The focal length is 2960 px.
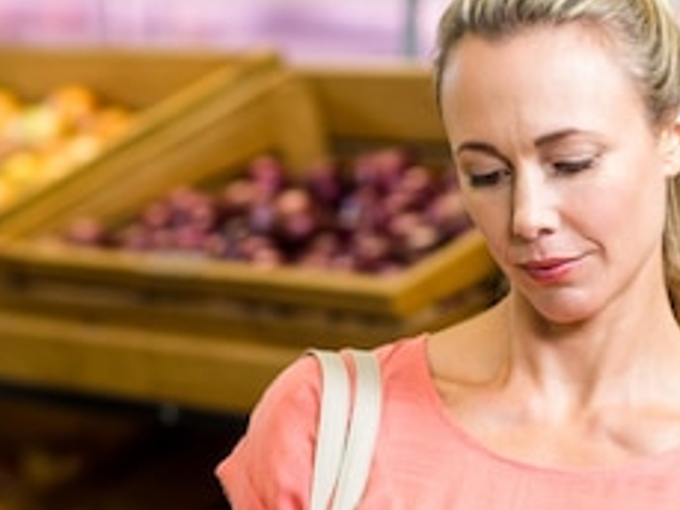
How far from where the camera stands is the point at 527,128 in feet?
7.32

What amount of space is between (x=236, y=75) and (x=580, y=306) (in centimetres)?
266

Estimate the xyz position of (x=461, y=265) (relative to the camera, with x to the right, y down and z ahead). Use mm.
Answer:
(160, 14, 3905)

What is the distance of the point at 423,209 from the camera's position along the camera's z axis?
432 cm

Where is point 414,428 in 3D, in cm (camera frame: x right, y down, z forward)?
(6, 14, 238)

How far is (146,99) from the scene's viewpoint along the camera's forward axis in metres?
5.40

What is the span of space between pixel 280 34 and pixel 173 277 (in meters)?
4.72

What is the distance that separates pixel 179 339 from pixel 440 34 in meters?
1.89

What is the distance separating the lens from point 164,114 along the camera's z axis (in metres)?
4.85

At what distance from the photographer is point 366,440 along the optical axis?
2366 millimetres

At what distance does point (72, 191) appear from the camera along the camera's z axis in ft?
15.2

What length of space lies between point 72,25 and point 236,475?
6.38 meters

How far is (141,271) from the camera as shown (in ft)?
14.0

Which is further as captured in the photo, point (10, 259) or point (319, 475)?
point (10, 259)

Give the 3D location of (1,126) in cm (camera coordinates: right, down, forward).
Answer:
(-63, -24, 550)

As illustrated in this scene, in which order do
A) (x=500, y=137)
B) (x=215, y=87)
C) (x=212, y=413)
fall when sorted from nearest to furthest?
(x=500, y=137)
(x=212, y=413)
(x=215, y=87)

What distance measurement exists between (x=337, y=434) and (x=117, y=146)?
7.78ft

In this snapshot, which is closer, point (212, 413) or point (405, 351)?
point (405, 351)

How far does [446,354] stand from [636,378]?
169 mm

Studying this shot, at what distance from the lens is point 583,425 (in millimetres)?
2367

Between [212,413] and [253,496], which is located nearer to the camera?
[253,496]

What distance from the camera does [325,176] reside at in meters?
4.58

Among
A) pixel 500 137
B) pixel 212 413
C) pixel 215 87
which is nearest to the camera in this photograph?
pixel 500 137
